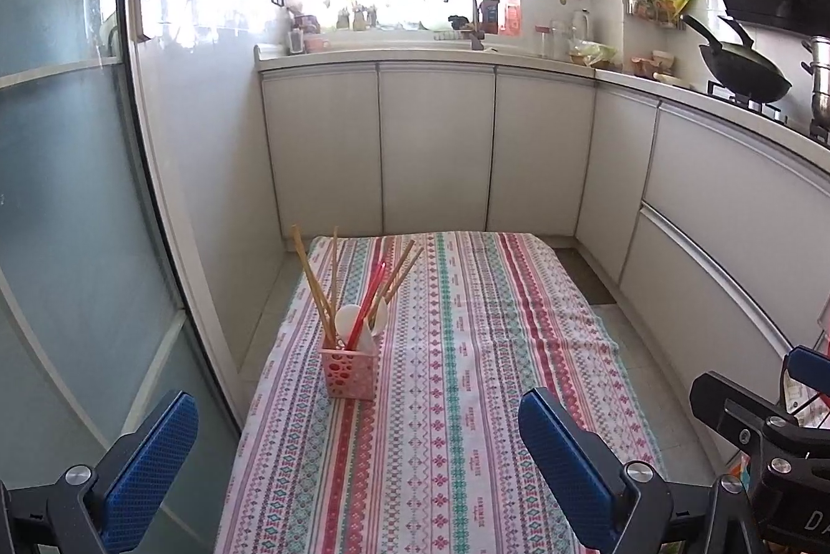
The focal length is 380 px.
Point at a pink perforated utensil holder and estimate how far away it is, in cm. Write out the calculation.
Position in the image: (349, 373)
Edge pixels: (323, 367), (376, 372)
Span in pixels = √((376 − 323)² + (372 − 367)²) = 53 px
True span ≈ 7.3 cm
Distance from the camera = focal length × true span / span in pixels = 380 × 7.3 / 53 = 52.3 cm
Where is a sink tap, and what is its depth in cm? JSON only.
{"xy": [474, 32], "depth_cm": 135.6}
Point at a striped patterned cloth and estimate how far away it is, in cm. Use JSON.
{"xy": [408, 508], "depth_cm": 40.3}
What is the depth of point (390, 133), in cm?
127.9
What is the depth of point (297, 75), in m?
1.171
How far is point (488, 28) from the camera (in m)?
1.476
